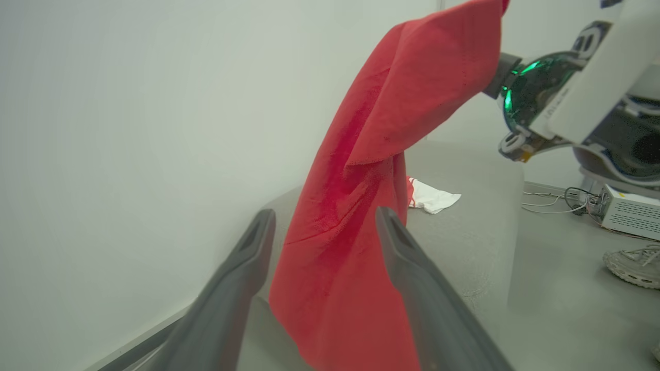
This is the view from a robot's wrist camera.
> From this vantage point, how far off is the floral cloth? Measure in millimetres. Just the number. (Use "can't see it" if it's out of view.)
can't see it
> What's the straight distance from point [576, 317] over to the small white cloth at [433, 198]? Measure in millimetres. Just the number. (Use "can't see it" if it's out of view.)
582
